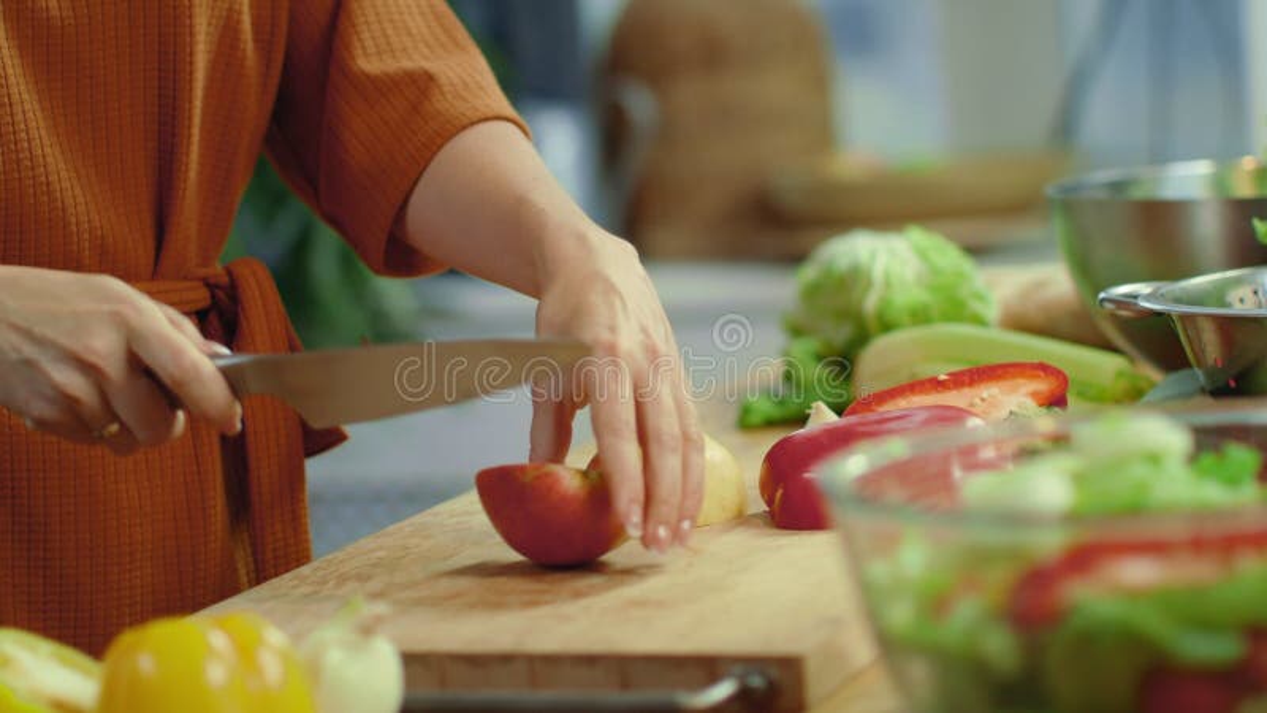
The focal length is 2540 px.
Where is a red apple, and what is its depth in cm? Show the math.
Location: (550, 512)
Edges: (475, 484), (623, 539)
Apparent size = √((623 - 475)² + (539 - 484)²) = 158 px
Physical size ≈ 7.5 cm
Depth = focal length × physical size / apparent size = 2540 × 7.5 / 158 = 120.6 cm
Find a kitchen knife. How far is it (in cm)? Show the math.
Location: (396, 374)
Edges: (232, 387), (586, 355)
Apparent size = √((586 - 232)² + (387 - 355)²) = 355 px
Physical size ≈ 16.5 cm
Depth = focal length × physical size / apparent size = 2540 × 16.5 / 355 = 118.1 cm
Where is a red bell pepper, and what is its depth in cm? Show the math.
Location: (827, 442)
Edges: (762, 498), (963, 409)
Apparent size = √((963 - 762)² + (498 - 409)²) = 220 px
Physical size ≈ 11.1 cm
Depth = focal length × physical size / apparent size = 2540 × 11.1 / 220 = 128.2 cm
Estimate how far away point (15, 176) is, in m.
1.376
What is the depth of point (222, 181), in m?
1.493
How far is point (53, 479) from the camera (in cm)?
138.8
